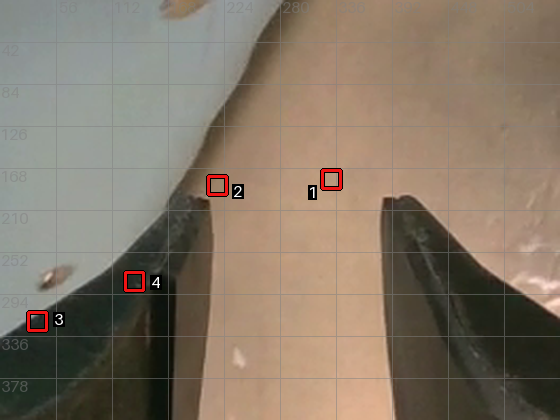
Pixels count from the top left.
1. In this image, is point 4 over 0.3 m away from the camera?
No.
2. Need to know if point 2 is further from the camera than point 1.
Yes.
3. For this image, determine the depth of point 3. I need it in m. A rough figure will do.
0.10 m.
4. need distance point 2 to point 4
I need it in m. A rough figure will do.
0.15 m.
